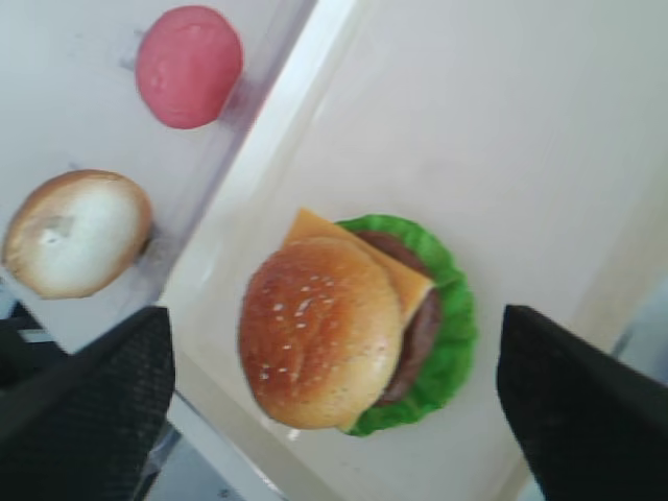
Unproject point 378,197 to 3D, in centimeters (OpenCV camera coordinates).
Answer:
(2.6, -2.2, 31.4)

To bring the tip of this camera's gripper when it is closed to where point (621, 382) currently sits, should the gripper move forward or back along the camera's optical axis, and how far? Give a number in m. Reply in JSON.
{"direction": "back", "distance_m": 0.038}

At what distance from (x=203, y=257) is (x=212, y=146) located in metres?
0.083

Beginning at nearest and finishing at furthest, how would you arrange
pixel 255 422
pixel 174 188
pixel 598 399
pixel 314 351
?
pixel 598 399, pixel 314 351, pixel 255 422, pixel 174 188

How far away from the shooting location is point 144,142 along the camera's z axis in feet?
1.389

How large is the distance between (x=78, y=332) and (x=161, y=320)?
36.9 centimetres

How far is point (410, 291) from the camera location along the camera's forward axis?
0.800ft

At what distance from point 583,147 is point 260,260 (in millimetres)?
209

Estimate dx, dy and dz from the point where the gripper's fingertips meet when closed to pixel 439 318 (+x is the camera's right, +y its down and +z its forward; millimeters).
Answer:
(52, 17, 132)

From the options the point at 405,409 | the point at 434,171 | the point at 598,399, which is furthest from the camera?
the point at 434,171

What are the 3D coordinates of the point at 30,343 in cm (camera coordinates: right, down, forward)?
(-28.1, 10.1, 47.2)

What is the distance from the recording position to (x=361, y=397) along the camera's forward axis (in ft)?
0.686

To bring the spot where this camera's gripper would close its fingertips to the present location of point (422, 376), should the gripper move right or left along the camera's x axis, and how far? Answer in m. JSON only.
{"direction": "right", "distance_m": 0.045}

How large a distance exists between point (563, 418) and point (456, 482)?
207 mm

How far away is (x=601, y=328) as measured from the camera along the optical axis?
251mm

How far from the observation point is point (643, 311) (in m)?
0.246

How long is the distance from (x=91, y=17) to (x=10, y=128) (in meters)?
0.142

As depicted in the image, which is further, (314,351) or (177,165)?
(177,165)

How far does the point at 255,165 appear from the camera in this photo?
0.352m

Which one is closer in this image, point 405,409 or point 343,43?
point 405,409

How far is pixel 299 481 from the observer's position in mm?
305

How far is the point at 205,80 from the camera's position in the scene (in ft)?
1.126

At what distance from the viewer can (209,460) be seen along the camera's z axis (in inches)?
13.62

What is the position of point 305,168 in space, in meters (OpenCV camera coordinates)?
(-0.021, -0.044, 0.343)

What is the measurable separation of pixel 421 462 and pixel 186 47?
285 mm

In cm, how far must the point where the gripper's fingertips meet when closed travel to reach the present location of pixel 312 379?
9.0

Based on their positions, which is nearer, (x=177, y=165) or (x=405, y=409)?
(x=405, y=409)
